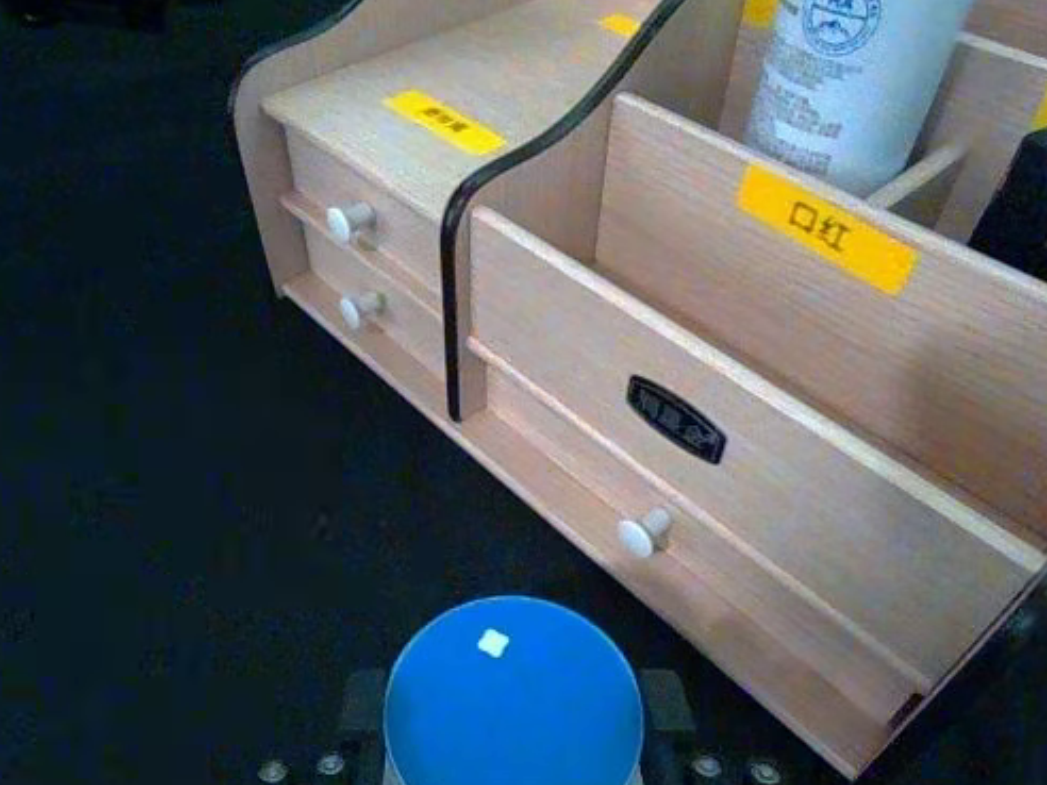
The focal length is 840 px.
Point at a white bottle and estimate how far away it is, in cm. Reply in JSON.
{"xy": [877, 1], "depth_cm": 18.9}
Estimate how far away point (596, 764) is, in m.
0.169
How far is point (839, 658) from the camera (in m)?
0.211
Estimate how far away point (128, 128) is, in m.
0.447
